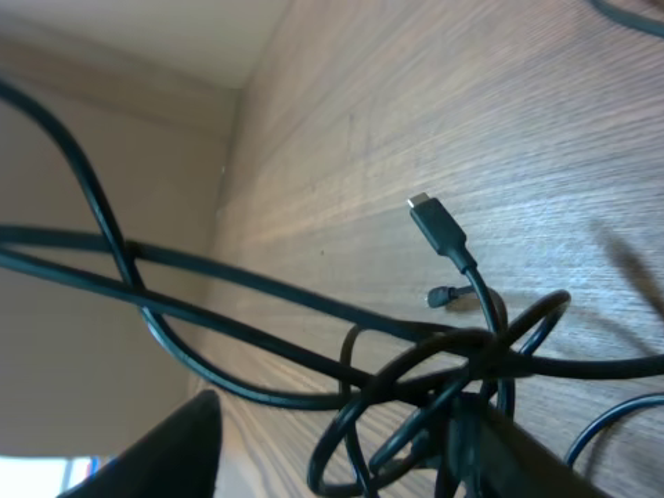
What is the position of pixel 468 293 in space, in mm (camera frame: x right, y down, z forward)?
(69, 23, 226)

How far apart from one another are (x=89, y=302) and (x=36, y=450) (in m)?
0.272

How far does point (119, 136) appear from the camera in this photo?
902 millimetres

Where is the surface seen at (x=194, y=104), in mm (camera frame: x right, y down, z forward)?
(-290, -306, 952)

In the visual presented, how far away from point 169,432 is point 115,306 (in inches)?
34.98

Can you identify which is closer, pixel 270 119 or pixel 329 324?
pixel 329 324

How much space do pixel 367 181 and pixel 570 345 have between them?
211 millimetres

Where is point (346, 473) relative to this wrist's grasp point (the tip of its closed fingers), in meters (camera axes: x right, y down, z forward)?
(0.008, 0.116, 0.204)

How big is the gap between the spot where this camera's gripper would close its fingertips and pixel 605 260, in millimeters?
125

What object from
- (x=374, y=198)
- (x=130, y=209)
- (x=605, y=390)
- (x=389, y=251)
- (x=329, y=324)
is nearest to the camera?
(x=605, y=390)

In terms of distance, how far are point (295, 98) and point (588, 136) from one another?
1.472ft

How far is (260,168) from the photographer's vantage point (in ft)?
2.232

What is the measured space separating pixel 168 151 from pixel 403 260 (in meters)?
0.781

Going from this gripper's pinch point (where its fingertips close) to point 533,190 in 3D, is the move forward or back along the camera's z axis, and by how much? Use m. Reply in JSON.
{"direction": "forward", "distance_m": 0.105}

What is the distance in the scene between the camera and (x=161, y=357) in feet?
2.931

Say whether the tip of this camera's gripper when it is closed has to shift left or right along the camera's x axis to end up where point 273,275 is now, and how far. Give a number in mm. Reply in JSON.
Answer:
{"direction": "left", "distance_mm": 70}

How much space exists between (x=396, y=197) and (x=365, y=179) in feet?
0.176

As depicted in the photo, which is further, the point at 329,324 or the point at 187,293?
the point at 187,293

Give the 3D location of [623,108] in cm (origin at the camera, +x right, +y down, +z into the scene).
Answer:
(11.2, -5.4, 16.8)

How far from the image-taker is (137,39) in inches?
32.95

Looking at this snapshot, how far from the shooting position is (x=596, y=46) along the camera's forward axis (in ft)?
0.601

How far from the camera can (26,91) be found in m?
0.848

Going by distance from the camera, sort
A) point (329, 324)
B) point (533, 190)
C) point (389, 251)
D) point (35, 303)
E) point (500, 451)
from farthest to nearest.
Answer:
1. point (35, 303)
2. point (329, 324)
3. point (389, 251)
4. point (533, 190)
5. point (500, 451)

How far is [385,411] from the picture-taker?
27.4 cm

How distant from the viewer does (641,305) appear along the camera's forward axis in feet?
0.490

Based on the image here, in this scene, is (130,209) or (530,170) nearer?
(530,170)

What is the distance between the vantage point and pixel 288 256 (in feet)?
1.599
